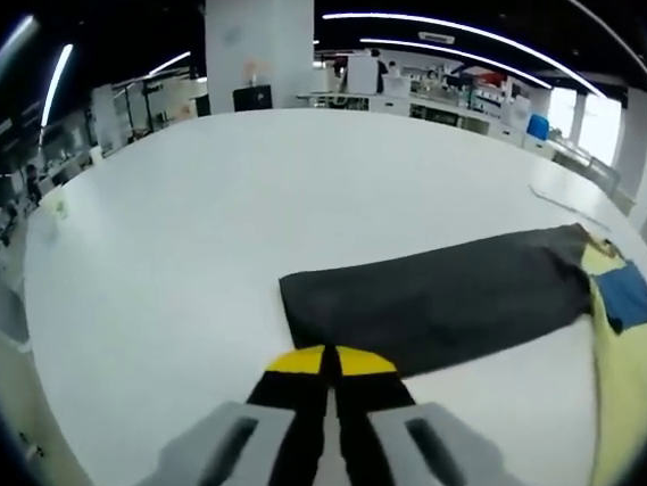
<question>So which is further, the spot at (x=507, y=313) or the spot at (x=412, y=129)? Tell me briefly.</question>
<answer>The farther one is the spot at (x=412, y=129).</answer>
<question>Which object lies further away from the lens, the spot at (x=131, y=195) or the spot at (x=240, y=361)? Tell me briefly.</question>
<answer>Farther: the spot at (x=131, y=195)</answer>
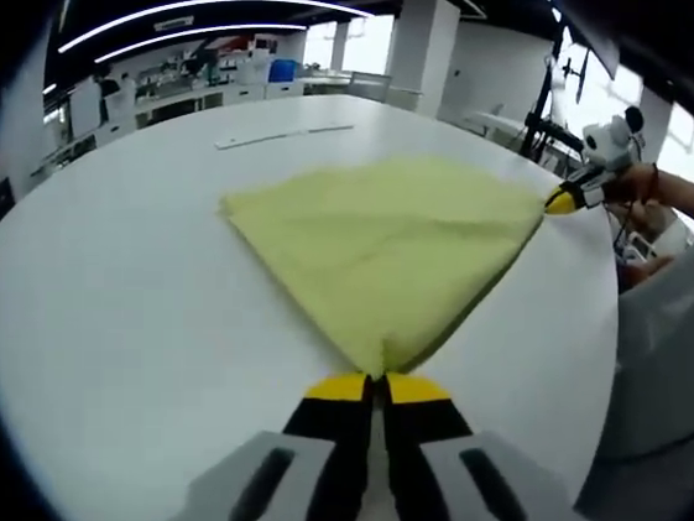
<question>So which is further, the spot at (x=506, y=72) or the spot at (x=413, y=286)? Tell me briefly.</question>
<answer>The farther one is the spot at (x=506, y=72).</answer>
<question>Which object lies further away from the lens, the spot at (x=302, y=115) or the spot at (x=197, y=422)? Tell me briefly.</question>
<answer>Farther: the spot at (x=302, y=115)</answer>
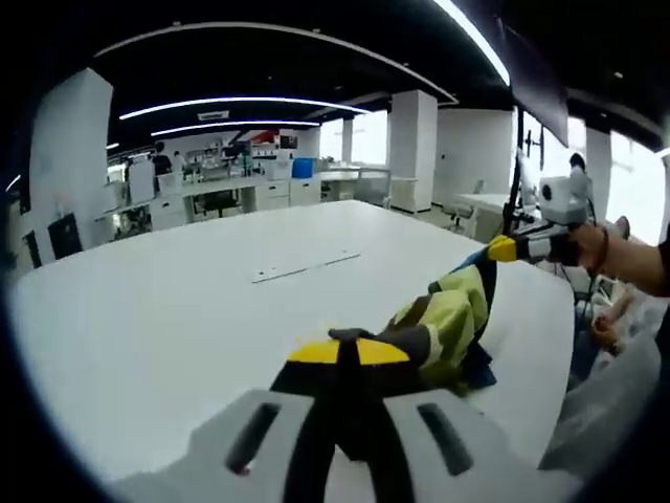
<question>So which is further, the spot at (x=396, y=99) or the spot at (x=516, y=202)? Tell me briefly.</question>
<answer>The farther one is the spot at (x=396, y=99).</answer>
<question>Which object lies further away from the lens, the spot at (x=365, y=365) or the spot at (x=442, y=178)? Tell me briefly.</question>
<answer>Farther: the spot at (x=442, y=178)</answer>
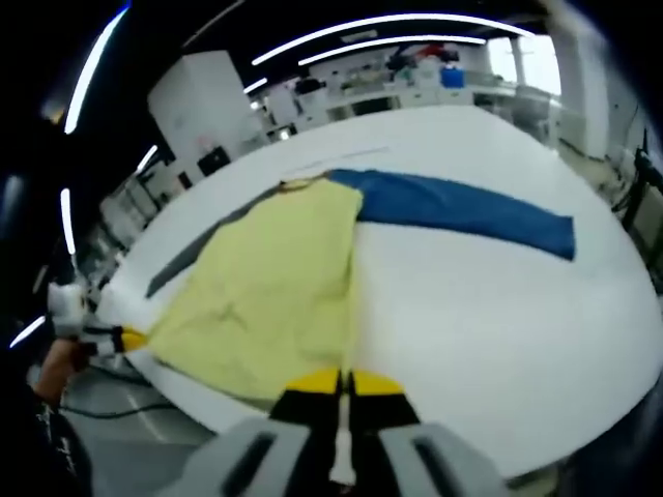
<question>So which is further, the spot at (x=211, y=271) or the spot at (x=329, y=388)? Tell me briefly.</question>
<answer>The farther one is the spot at (x=211, y=271).</answer>
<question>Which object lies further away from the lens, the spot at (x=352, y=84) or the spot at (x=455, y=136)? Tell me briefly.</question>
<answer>Farther: the spot at (x=352, y=84)</answer>
